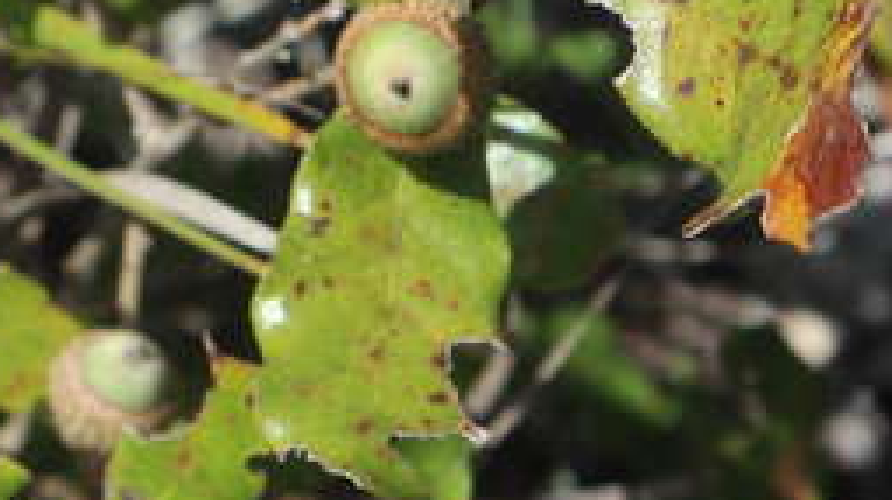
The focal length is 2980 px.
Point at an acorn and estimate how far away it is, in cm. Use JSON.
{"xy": [414, 75], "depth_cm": 26.2}
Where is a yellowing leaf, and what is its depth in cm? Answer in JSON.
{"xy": [746, 61], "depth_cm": 24.5}
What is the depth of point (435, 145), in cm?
26.8
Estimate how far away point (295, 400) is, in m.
0.265
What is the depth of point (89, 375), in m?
0.305
